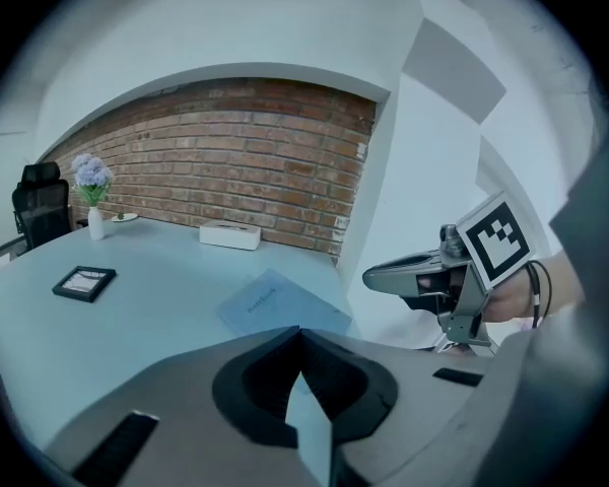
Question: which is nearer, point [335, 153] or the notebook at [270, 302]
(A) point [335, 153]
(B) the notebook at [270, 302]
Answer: B

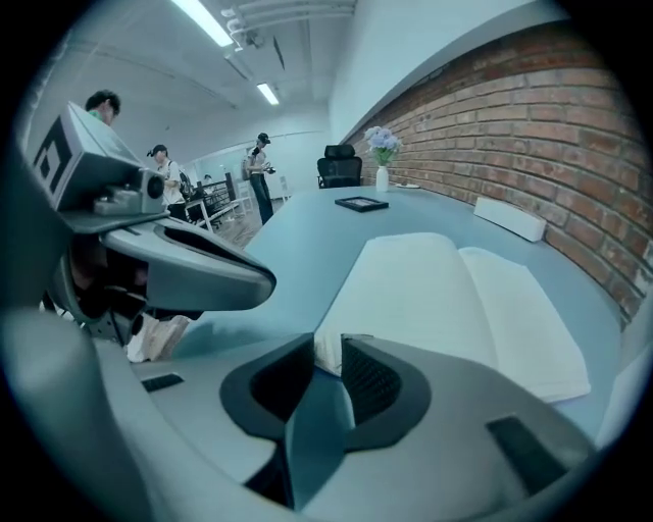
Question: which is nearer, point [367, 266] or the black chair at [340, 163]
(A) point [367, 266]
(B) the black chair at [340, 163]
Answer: A

